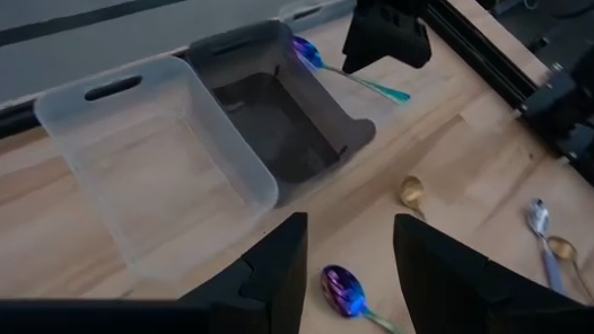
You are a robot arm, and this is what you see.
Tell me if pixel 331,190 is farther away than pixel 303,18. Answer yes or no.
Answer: No.
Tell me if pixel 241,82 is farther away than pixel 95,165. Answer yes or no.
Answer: Yes.
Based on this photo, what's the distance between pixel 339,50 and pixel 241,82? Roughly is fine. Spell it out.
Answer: Seven inches.
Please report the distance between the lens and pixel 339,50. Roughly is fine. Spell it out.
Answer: Twenty-two inches.
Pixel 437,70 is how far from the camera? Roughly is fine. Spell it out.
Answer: Twenty-four inches.
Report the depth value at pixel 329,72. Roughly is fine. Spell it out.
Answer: Twenty-one inches.
